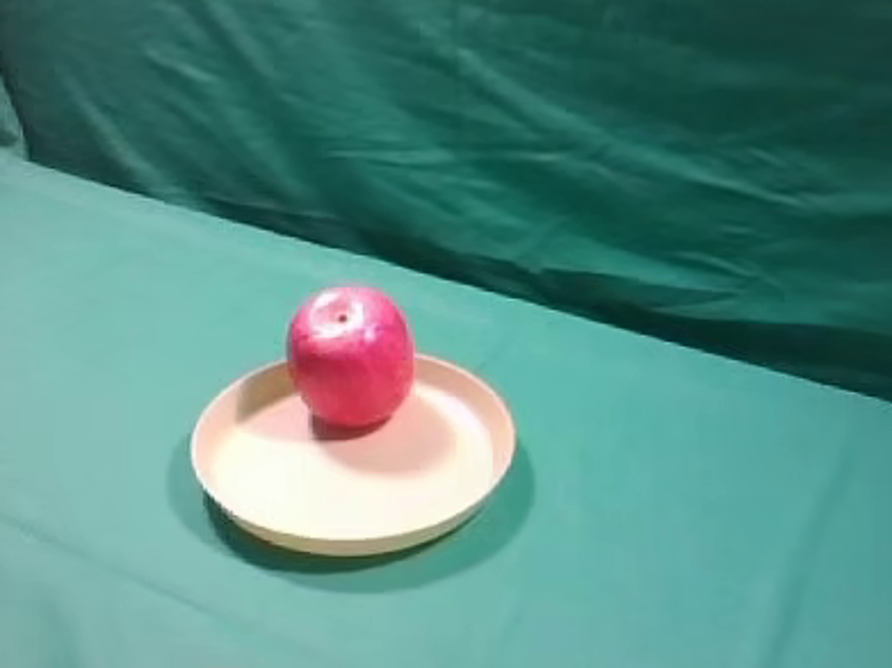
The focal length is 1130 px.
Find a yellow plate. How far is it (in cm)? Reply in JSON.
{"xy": [386, 489], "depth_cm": 63.8}
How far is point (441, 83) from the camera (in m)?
0.782
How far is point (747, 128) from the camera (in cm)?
70.1
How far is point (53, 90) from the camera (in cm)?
96.1
